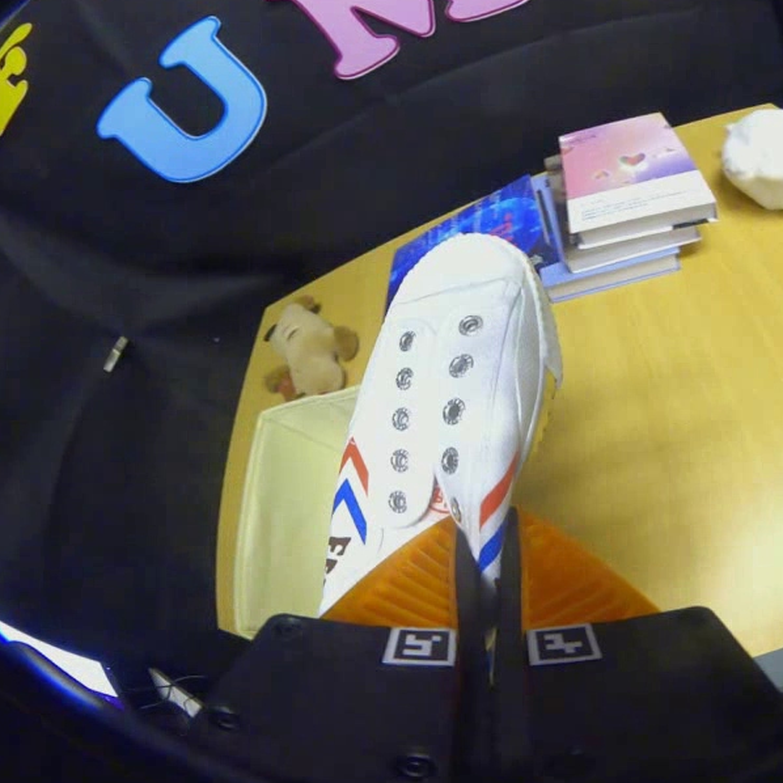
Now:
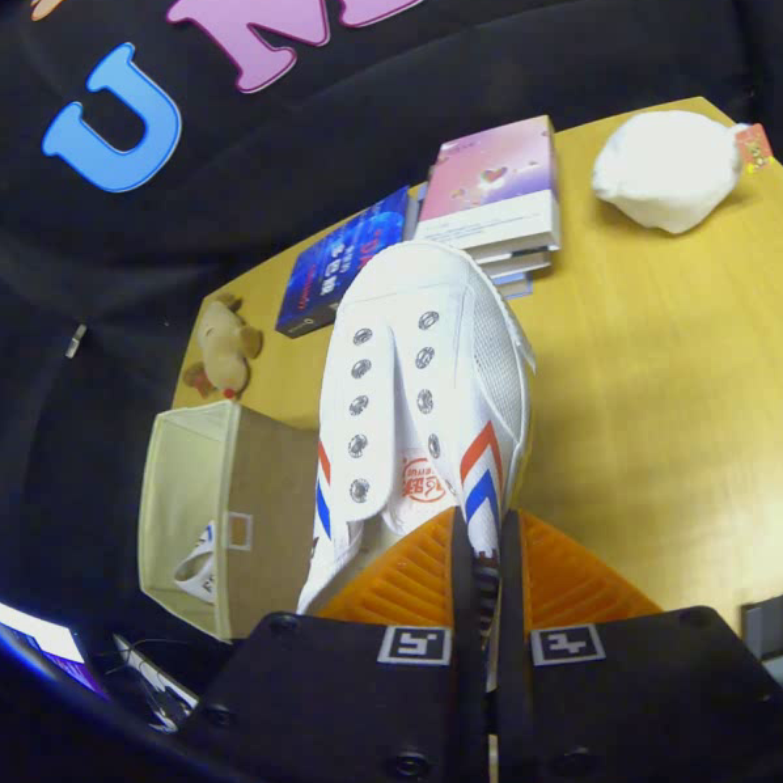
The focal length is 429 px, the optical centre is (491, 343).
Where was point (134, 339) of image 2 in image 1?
[179, 353]
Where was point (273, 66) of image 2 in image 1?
[374, 53]
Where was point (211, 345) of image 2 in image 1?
[298, 346]
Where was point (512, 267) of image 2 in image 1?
[668, 241]
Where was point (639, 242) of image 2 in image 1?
[765, 222]
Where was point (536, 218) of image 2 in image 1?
[694, 192]
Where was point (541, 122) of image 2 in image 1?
[657, 118]
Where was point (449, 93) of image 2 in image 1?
[547, 94]
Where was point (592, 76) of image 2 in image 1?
[673, 84]
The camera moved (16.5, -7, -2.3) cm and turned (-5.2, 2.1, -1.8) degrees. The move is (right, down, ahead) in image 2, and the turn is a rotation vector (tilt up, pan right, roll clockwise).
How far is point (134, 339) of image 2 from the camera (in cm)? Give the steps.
In image 1: (179, 353)
Lens distortion: too large to triangulate
Depth by eye ≈ 96.3 cm
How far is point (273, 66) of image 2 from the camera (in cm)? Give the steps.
In image 1: (374, 53)
Lens distortion: too large to triangulate
Depth by eye ≈ 49.8 cm
